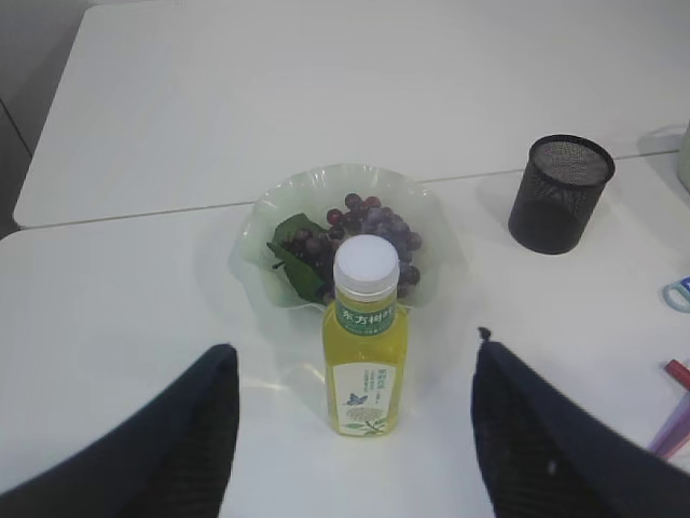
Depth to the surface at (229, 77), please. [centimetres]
84.2cm
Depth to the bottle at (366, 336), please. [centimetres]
34.8cm
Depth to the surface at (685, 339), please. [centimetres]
51.4cm
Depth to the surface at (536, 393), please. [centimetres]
9.4cm
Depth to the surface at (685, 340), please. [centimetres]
51.3cm
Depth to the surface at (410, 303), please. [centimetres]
48.8cm
